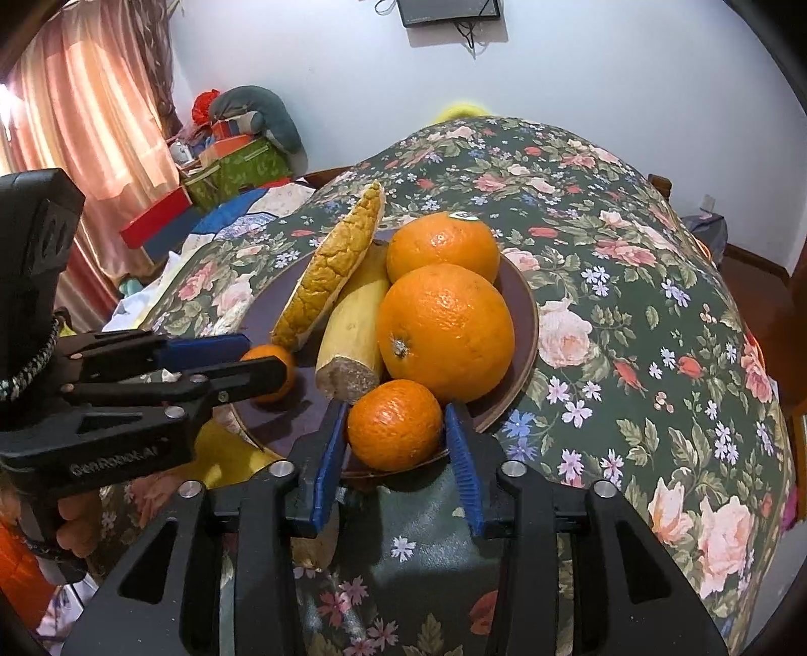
Operator: Which way should the gripper drift, left or right, to bump into the dark round plate near (273,427)? Return JSON.
Robot: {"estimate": "left"}
Operator: Which side of the dark floral cloth near (648,392) do I nudge, right or left, so it ends up farther from the middle of the image? Return JSON.
Robot: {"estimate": "left"}
